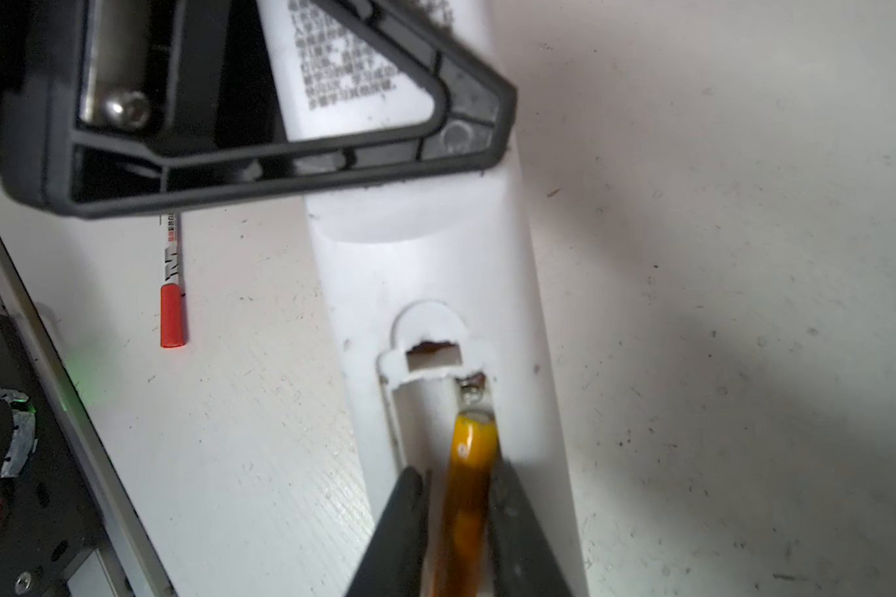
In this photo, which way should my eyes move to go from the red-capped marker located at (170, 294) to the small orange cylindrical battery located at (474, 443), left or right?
Right
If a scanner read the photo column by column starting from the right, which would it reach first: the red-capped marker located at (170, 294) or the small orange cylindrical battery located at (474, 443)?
The small orange cylindrical battery
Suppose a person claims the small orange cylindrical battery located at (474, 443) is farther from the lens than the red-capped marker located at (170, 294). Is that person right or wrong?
Wrong
